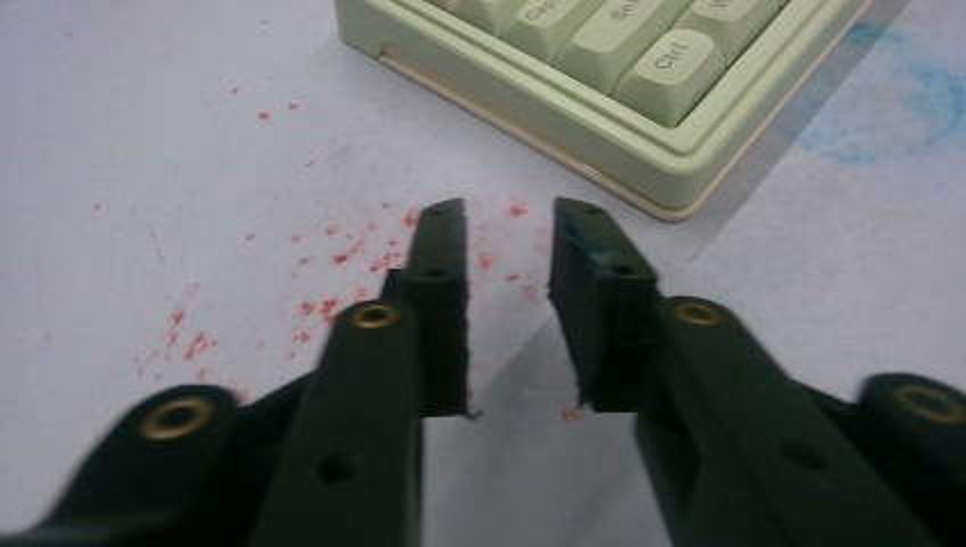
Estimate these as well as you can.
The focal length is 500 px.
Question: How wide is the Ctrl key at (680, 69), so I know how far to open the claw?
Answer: about 2.3 cm

